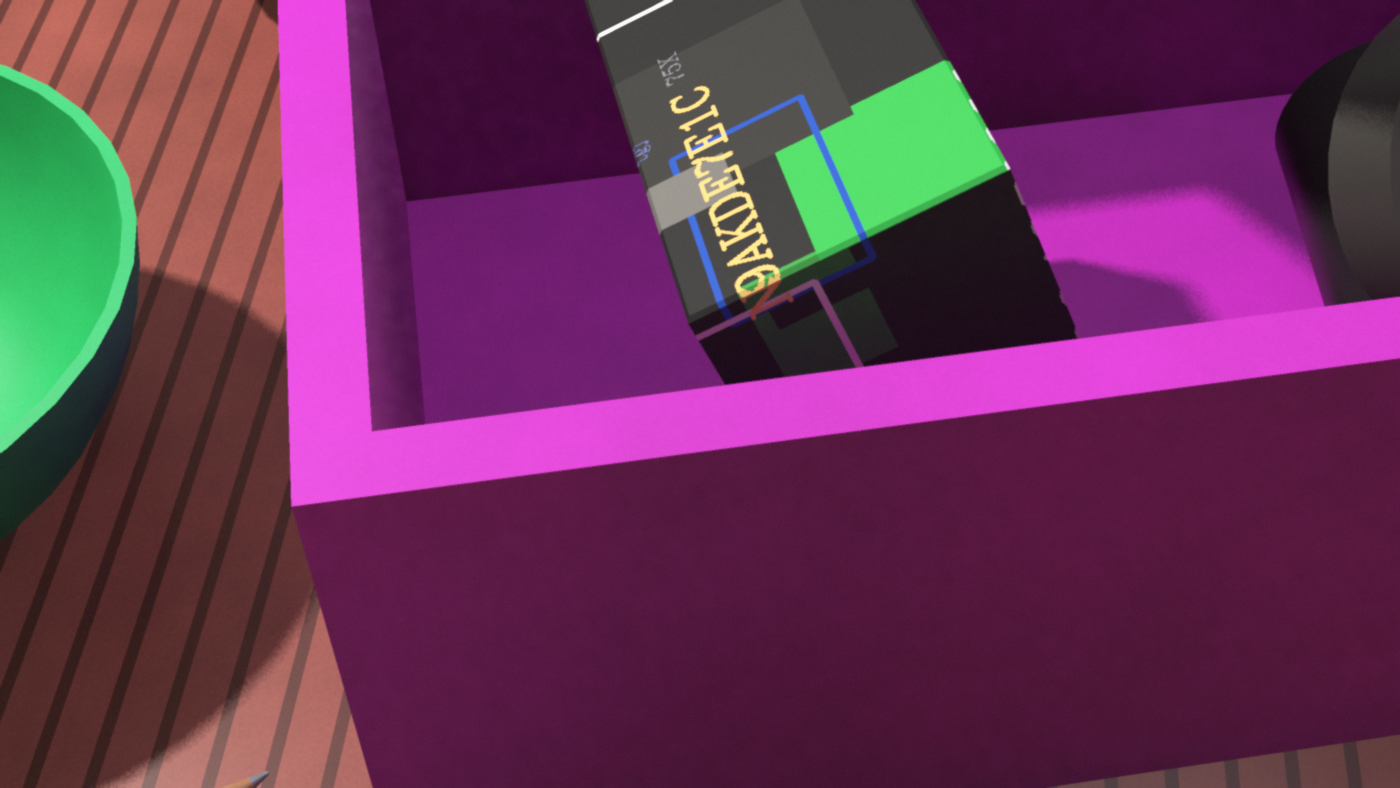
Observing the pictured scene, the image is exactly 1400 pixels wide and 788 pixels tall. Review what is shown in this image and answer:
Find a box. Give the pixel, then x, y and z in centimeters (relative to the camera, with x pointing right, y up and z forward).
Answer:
[823,185], at (2.1, 3.6, 34.5)

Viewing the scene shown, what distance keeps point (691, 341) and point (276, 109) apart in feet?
0.467

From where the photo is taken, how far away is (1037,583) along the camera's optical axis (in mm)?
343

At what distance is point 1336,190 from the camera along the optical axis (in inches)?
14.77

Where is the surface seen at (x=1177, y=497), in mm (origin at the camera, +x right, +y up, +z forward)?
(79, -17, 330)

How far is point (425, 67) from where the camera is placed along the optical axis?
477mm

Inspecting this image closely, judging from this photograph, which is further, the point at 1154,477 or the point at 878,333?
the point at 878,333

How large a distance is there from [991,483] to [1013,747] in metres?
0.085

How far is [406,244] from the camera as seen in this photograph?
1.577ft

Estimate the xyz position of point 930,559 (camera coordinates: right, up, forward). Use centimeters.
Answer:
(3.8, -2.7, 33.3)

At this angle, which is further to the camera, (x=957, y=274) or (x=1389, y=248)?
(x=1389, y=248)

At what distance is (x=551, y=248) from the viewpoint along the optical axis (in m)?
0.496

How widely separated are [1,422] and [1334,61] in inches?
12.44

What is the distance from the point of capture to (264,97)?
0.540 meters

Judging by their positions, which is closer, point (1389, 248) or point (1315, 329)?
point (1315, 329)

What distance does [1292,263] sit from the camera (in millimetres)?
487

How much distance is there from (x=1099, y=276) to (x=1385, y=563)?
14.5 centimetres

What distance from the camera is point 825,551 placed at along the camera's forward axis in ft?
1.071
